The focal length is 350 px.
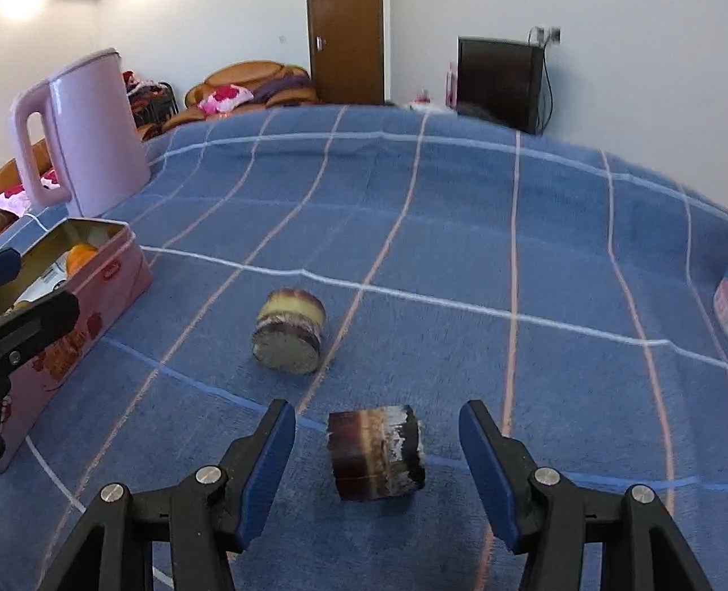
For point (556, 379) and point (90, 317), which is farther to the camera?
point (90, 317)

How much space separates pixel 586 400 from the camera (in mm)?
136

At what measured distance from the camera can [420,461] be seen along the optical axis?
0.100 m

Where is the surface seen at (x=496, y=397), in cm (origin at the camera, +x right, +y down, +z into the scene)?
(6.0, 4.6, 14.5)

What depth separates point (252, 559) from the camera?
96 millimetres

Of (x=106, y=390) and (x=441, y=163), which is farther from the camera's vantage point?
(x=441, y=163)

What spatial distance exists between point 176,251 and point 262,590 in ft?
0.807

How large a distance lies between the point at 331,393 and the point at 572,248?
0.211 m

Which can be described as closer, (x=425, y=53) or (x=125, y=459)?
(x=125, y=459)

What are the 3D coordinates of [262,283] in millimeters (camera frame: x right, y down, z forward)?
(-64, -8, 213)

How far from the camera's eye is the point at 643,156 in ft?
2.628

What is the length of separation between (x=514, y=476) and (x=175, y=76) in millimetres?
4552

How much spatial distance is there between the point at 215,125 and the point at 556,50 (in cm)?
148.0

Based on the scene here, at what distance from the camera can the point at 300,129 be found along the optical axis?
329 mm

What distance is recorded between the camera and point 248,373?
16.2cm

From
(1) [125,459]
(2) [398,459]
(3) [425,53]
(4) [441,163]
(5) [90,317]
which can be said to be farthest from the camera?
(3) [425,53]

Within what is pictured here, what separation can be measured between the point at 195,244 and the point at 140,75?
4492 millimetres

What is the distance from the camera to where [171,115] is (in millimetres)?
3149

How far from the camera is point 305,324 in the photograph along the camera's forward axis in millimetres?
150

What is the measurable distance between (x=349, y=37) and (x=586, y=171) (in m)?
4.178

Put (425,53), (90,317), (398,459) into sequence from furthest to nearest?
(425,53) > (90,317) > (398,459)

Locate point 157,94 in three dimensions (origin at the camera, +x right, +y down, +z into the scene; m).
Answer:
(-2.278, -2.245, 2.865)

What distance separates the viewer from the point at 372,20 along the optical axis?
10.208 ft
